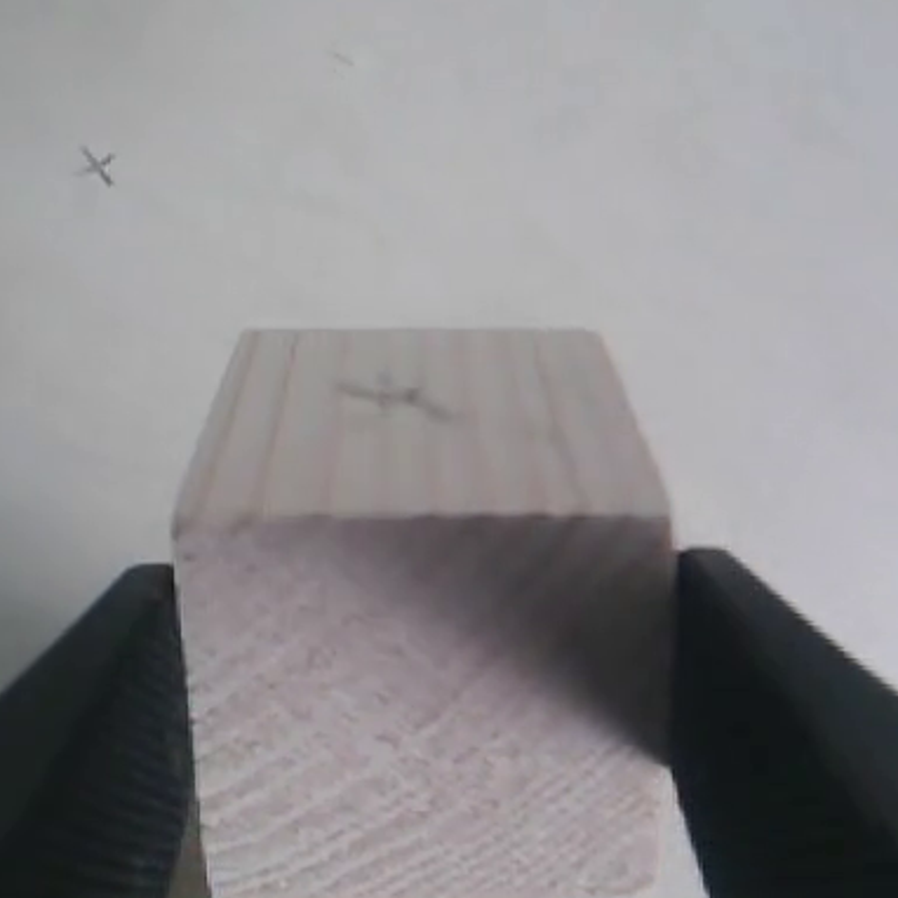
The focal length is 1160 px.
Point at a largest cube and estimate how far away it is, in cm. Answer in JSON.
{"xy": [424, 555], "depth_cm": 10.8}
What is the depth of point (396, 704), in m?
0.11
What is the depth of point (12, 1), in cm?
25.7
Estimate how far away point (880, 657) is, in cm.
29.2
